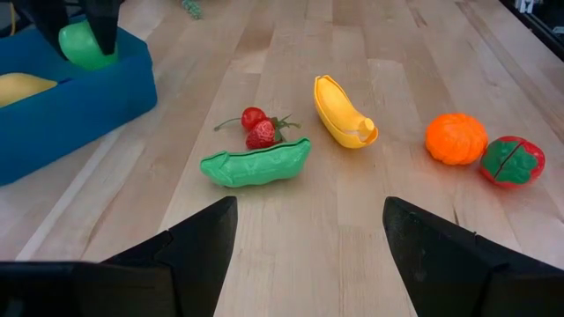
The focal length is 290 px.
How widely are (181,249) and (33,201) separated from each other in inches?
9.65

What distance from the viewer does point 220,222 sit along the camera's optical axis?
87 mm

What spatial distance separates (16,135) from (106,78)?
0.266 feet

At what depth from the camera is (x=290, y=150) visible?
0.767 feet

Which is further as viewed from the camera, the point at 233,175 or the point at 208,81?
the point at 208,81

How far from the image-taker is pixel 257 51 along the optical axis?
401 mm

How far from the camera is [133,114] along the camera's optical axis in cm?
29.8

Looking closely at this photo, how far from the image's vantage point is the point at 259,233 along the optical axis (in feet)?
0.709

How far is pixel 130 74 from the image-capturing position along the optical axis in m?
0.271

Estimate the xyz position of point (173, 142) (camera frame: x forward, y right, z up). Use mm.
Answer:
(279, -109, 19)

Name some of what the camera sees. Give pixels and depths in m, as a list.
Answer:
- pea pod [256, 165]: 0.229 m

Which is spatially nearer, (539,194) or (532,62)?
(539,194)

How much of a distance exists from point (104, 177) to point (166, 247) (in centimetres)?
22.5

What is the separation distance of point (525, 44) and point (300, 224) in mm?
466

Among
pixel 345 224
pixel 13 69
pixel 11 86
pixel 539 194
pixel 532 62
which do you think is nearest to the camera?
pixel 345 224

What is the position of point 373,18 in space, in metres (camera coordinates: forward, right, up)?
(0.481, 0.150, 0.244)

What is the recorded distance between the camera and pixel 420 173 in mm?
258

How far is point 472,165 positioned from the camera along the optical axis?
265mm
